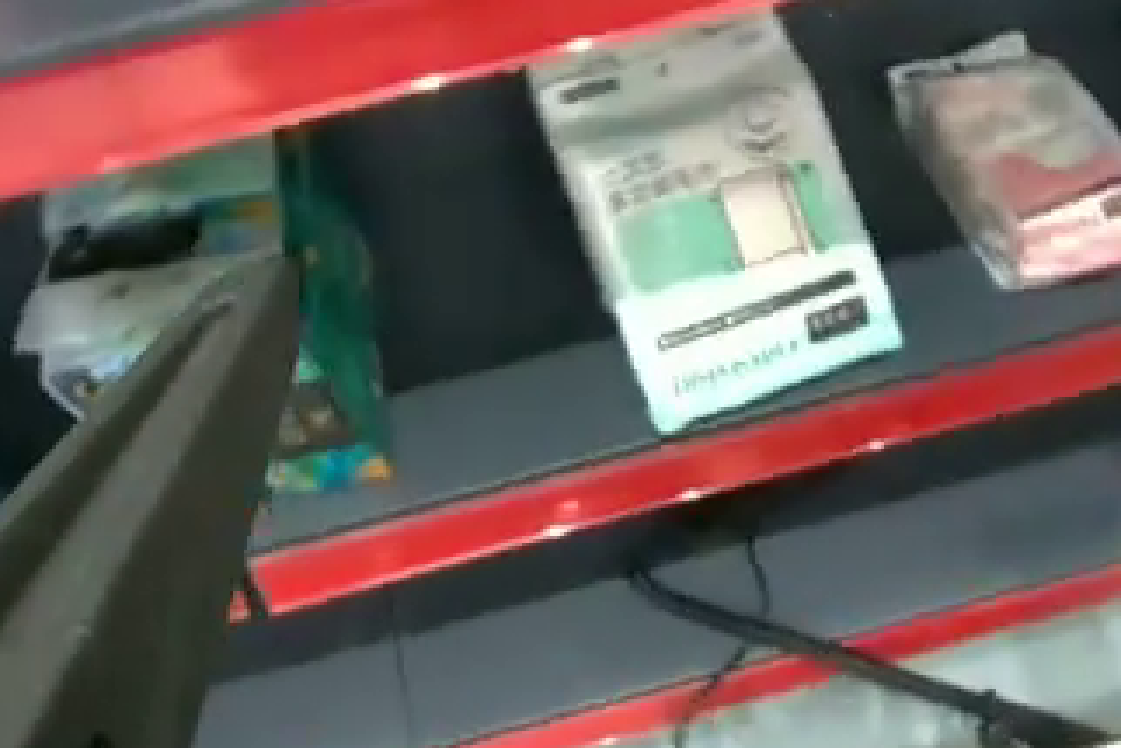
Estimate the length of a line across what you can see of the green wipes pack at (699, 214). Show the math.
Physical size ≈ 17.7 cm
Opposite edges: (589, 254), (841, 163)
Size in pixels = √((841 − 589)² + (254 − 163)²) = 268 px
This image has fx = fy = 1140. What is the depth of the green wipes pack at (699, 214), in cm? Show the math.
Distance from the camera = focal length × physical size ÷ size in pixels = 1140 × 17.7 ÷ 268 = 75.3 cm
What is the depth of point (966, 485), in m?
1.112
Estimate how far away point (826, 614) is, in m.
1.062
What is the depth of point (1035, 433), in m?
1.134
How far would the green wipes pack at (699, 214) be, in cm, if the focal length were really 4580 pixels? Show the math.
Distance from the camera = focal length × physical size ÷ size in pixels = 4580 × 17.7 ÷ 268 = 302.5 cm
